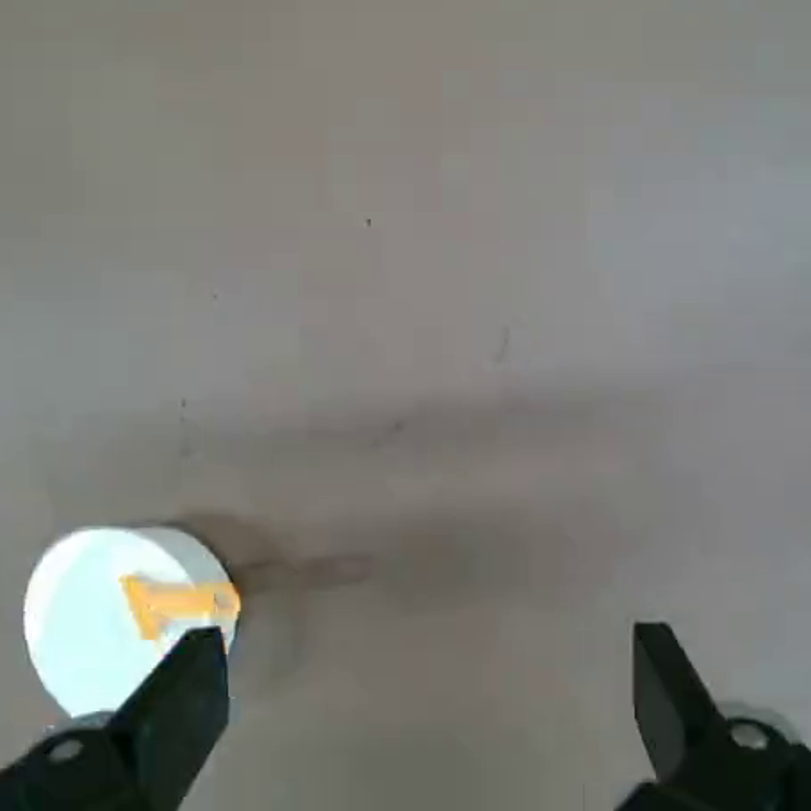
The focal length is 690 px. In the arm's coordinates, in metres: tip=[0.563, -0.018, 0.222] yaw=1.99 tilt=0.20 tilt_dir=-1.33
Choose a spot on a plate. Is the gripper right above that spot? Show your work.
Plate: at (100, 626)
Spot straight below the gripper: (538, 455)
Error right in the image ≈ -0.264 m
Error up in the image ≈ -0.110 m
Image right, in the arm's axes = (cos(yaw), sin(yaw)) = (cos(1.99), sin(1.99)) = (-0.407, 0.913)
Image up, in the arm's axes = (-sin(yaw), cos(yaw)) = (-0.913, -0.407)
Move = error right × image right + error up × image up = -0.264 × (-0.407, 0.913) + (-0.110) × (-0.913, -0.407) = (0.208, -0.196) m
Target = tip + move = (0.563, -0.018) + (0.208, -0.196) = (0.771, -0.214) m
Distance to move = √(0.208² + (-0.196)²) = 0.286 m
Lined up (within 0.02 m)? 0.286 ≥ 0.02, so no
